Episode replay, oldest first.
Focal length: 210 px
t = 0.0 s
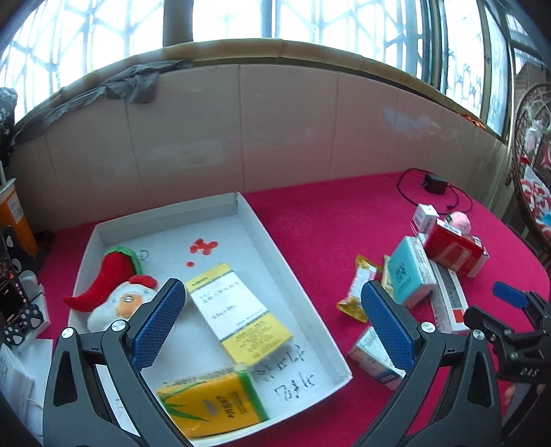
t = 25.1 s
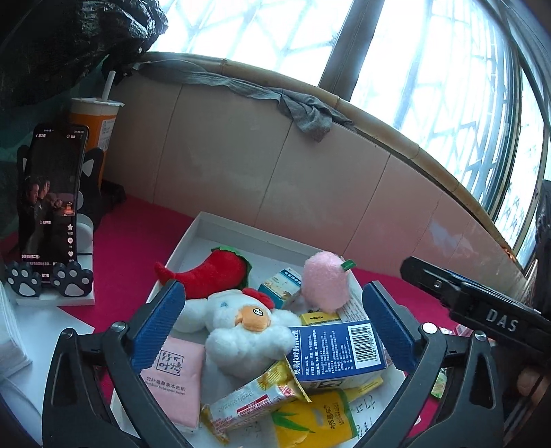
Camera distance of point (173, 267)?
The camera's distance to point (173, 267) comes out to 209 mm.
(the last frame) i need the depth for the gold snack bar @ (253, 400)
From where the picture was taken, the gold snack bar @ (253, 400) is about 98 mm away.
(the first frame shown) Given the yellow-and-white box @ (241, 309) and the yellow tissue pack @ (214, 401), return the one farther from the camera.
Measured from the camera, the farther of the yellow-and-white box @ (241, 309) and the yellow tissue pack @ (214, 401) is the yellow-and-white box.
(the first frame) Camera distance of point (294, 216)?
The camera's distance to point (294, 216) comes out to 364 mm.
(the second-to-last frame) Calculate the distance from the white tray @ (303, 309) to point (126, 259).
A straight line from the white tray @ (303, 309) to point (126, 259) would be 213 mm long.
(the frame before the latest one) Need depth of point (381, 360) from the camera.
Point (381, 360) appears at a camera distance of 138 mm.
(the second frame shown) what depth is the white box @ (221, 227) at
The camera's distance to the white box @ (221, 227) comes out to 322 mm.
